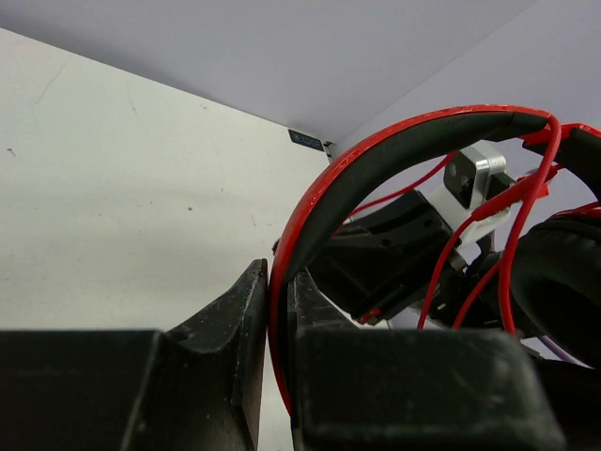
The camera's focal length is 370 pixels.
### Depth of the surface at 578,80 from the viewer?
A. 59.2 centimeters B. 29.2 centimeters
A

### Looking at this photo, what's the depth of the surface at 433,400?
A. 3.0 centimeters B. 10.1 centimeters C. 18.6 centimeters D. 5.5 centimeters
A

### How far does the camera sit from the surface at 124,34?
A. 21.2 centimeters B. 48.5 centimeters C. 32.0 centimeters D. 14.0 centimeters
B

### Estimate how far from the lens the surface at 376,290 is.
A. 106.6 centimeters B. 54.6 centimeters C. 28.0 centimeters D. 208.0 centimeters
C

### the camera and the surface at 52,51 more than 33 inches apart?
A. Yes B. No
B

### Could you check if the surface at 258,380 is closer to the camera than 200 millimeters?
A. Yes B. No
A

